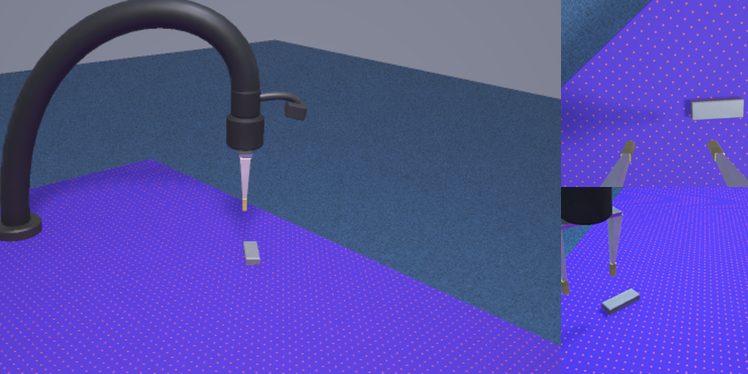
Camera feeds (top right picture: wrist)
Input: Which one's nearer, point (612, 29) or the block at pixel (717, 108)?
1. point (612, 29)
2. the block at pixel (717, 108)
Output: 2
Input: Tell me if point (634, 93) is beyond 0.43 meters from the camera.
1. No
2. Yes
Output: 1
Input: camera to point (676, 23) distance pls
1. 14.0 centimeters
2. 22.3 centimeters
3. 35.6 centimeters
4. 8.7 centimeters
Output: 2
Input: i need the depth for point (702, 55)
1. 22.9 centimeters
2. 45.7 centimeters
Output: 1
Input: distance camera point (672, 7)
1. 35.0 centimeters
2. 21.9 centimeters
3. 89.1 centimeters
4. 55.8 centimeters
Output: 2
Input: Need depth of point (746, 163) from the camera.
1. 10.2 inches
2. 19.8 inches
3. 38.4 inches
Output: 1
